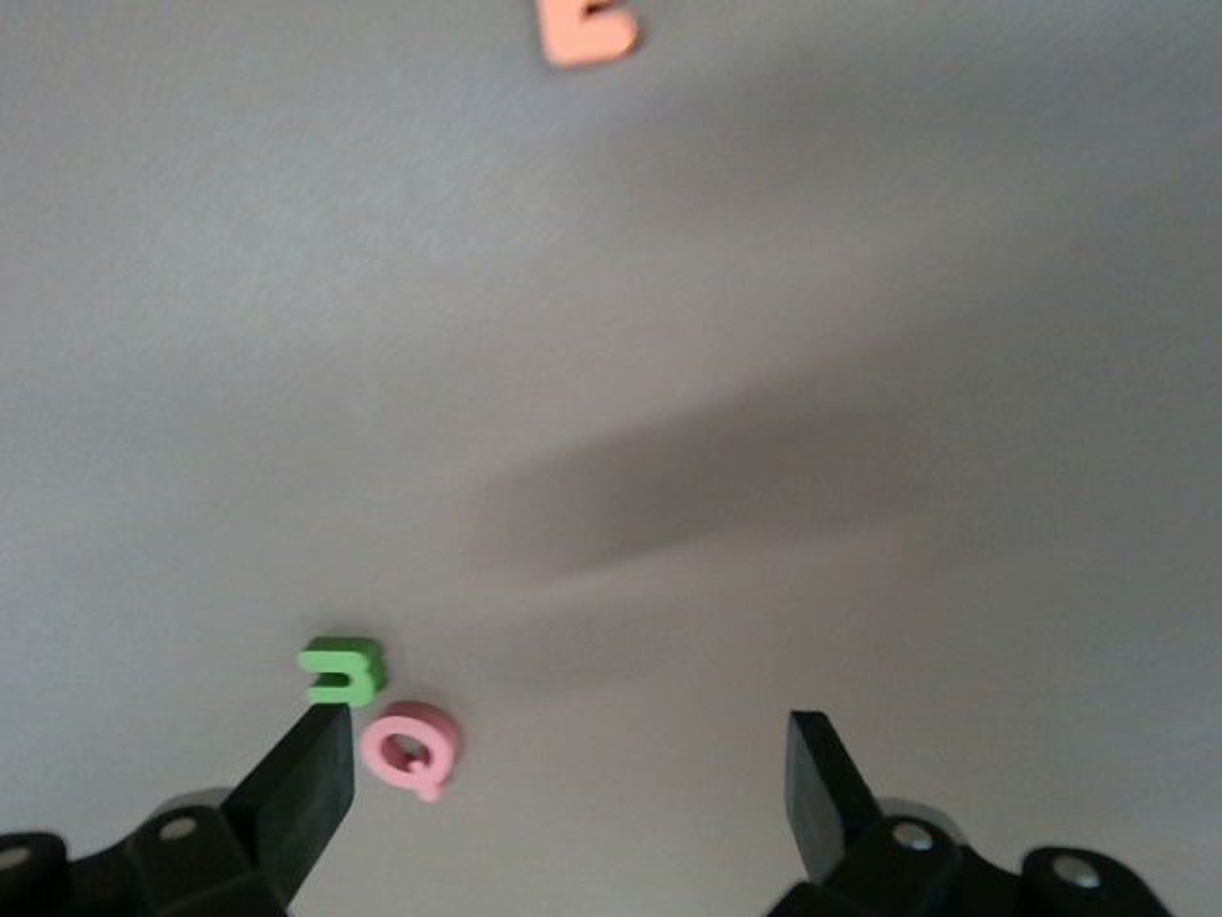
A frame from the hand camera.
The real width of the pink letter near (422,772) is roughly 3.2 centimeters.
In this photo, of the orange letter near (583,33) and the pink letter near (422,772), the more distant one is the pink letter.
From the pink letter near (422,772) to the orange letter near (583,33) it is 23.8 centimeters.
